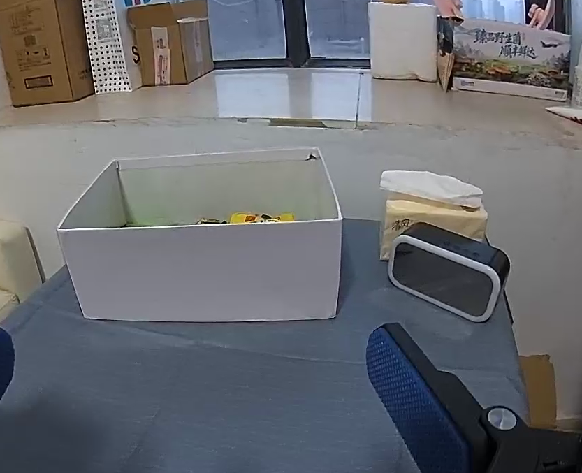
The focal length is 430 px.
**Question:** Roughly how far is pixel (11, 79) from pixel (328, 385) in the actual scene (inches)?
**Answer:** 42.3 inches.

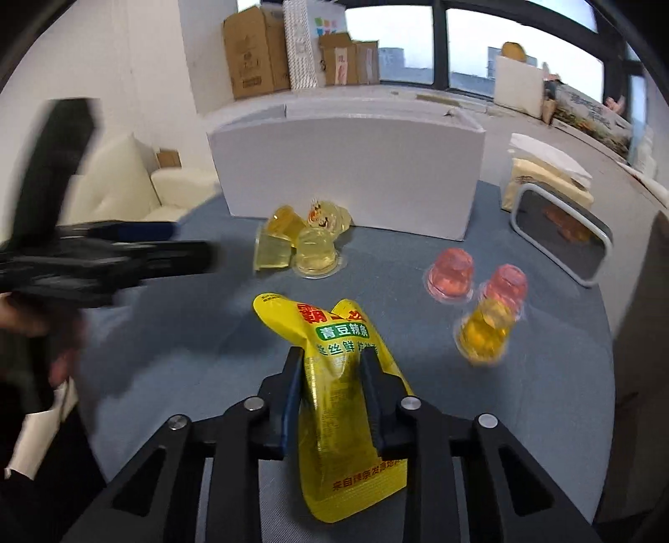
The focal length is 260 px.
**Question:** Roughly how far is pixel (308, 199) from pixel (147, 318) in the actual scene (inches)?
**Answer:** 8.0 inches.

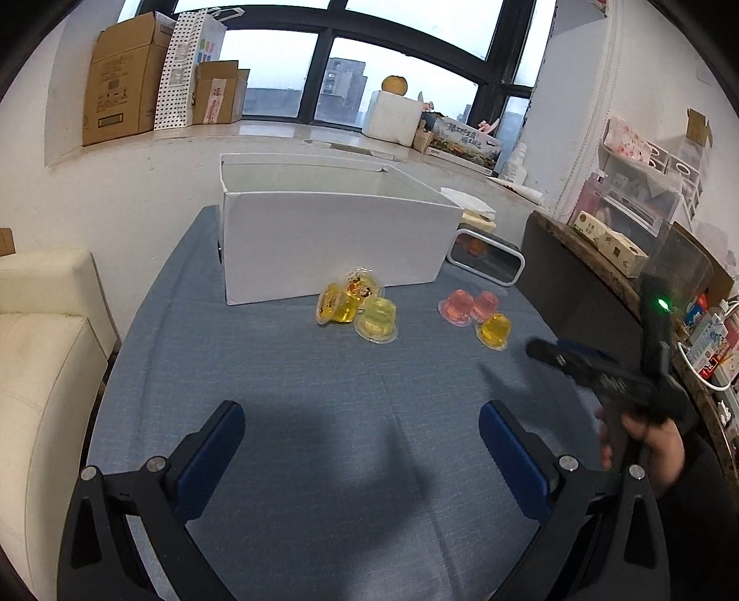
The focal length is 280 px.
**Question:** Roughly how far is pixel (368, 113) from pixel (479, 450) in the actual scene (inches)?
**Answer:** 39.9 inches.

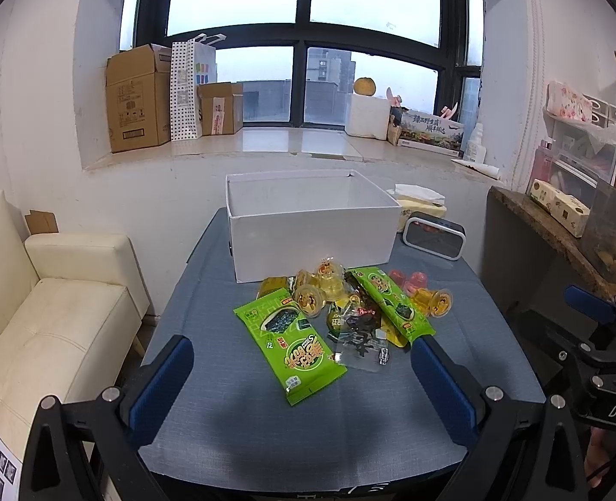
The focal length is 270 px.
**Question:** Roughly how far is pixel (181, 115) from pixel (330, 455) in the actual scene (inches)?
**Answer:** 40.7 inches.

